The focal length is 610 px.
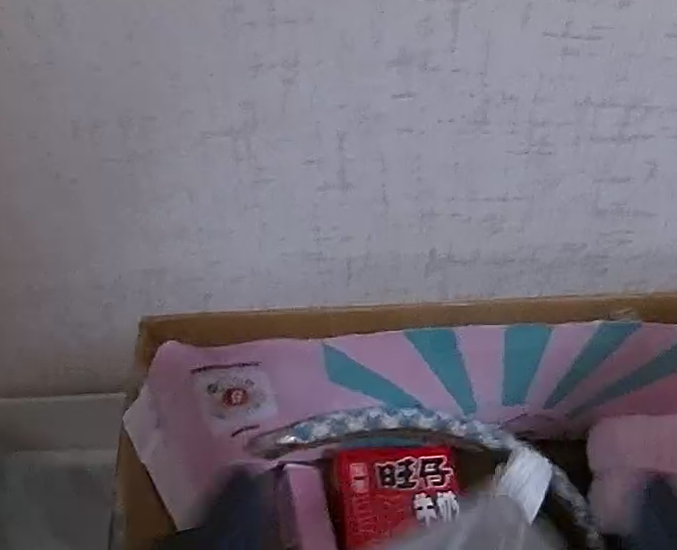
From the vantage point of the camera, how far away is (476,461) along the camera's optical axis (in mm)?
238

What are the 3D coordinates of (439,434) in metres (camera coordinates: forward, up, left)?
(0.236, -0.063, -0.040)

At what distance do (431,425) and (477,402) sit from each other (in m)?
0.024

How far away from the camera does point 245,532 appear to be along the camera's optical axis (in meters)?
0.093

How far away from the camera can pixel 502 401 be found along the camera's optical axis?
0.803 feet

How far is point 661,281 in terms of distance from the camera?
10.79 inches

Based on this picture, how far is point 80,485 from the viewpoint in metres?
0.279

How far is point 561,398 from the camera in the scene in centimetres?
24.8

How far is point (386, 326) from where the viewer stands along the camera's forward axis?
0.215 m

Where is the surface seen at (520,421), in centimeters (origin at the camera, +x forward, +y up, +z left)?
(25.5, -6.4, -8.0)

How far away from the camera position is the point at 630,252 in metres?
0.265

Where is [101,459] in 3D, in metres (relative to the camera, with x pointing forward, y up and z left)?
(0.292, -0.091, 0.127)

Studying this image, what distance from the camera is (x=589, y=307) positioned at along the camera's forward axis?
222 millimetres
